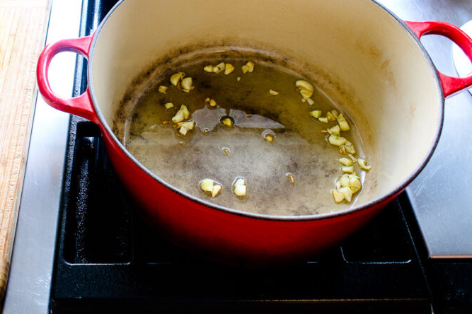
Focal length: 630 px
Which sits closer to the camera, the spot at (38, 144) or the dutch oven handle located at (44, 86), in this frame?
dutch oven handle located at (44, 86)
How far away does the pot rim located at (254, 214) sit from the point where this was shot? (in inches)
17.0
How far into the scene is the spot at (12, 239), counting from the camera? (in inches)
21.7
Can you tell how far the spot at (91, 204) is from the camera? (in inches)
21.9
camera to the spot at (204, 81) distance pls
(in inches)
27.0
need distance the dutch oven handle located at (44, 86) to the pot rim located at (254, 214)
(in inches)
7.6
